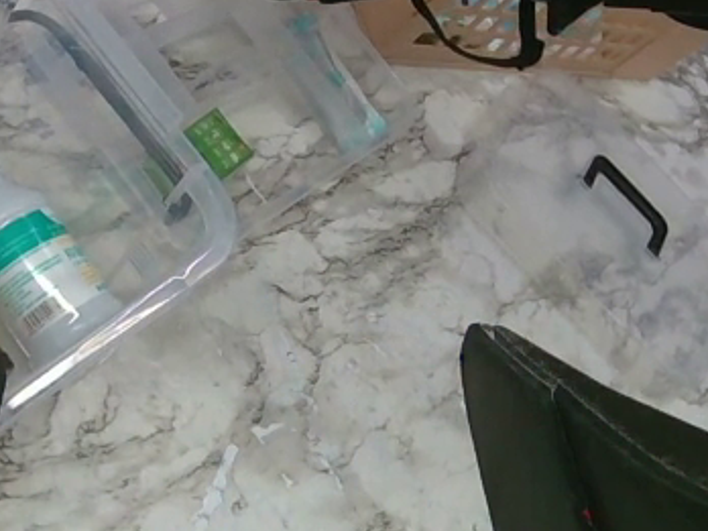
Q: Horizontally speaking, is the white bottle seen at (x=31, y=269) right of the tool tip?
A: no
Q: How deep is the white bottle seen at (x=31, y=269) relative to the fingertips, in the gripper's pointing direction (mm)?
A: 116 millimeters
